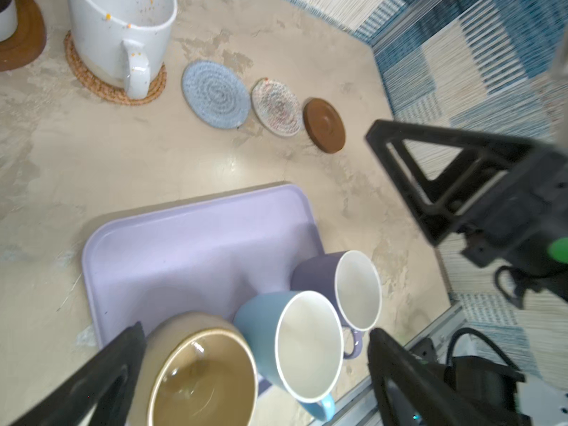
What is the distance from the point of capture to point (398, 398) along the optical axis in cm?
8.7

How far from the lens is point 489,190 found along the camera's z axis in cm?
13.6

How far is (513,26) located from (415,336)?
2.145ft

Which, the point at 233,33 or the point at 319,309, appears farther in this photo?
the point at 233,33

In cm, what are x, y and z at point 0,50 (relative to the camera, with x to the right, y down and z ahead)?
(-26.9, -14.5, 18.9)

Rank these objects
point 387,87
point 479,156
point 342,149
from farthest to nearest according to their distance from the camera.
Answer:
point 387,87, point 342,149, point 479,156

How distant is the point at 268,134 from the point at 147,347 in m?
0.321

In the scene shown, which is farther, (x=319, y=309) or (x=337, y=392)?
(x=337, y=392)

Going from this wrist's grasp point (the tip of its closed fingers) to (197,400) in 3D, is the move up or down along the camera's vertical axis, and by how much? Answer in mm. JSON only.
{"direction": "down", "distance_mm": 112}

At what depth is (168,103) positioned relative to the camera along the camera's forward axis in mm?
294

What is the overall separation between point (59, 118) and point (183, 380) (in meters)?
0.275

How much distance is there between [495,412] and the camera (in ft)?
1.097

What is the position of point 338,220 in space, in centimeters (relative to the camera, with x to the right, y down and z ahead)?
(9.6, 1.3, 45.7)

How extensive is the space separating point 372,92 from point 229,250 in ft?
1.959

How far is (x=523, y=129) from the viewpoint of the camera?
1.883ft

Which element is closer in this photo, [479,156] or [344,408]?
[479,156]

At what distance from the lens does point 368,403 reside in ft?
1.299

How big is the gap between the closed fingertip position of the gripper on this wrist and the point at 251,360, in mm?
120

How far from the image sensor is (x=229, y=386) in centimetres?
20.9

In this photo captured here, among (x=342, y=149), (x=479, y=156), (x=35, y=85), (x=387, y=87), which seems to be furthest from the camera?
(x=387, y=87)

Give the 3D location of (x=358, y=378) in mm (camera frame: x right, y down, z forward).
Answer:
(111, 241, 395)

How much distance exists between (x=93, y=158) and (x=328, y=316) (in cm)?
28.8

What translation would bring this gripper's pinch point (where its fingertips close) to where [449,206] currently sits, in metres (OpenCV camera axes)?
(0.107, -0.052, 0.056)

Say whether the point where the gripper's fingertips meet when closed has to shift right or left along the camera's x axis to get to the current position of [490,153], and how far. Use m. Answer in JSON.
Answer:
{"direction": "right", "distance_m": 0.118}

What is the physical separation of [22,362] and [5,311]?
0.041m

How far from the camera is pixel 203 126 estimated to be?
1.049 feet

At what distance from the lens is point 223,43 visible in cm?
37.8
